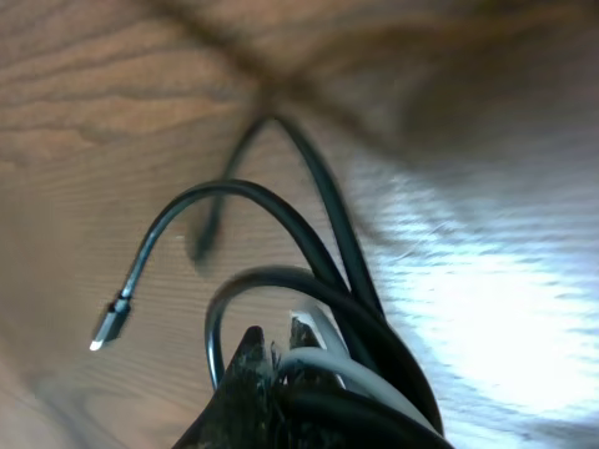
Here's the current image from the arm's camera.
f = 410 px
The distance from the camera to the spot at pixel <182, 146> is 17.4 cm.
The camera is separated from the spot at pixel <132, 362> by 27.3 cm.
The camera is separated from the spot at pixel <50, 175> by 23.2 cm.
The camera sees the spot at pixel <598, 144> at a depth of 10.8 cm.
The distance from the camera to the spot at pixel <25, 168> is 24.4 cm.
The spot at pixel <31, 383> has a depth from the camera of 40.0 cm.
